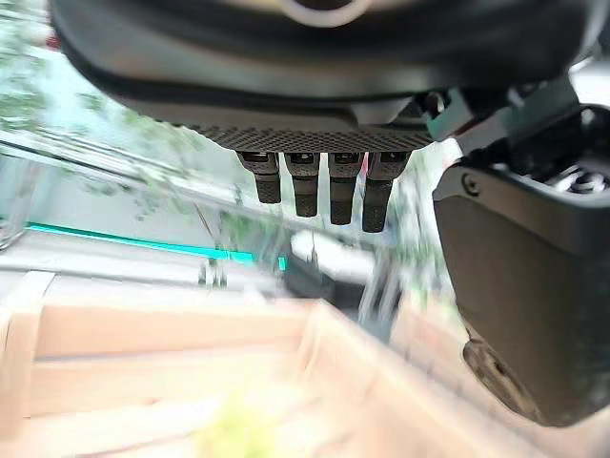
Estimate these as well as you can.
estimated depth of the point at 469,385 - 0.551 m
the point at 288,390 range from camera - 0.424 m
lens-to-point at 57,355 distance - 0.303 m
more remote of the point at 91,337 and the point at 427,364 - The point at 427,364
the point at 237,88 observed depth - 0.052 m
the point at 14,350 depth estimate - 0.262 m
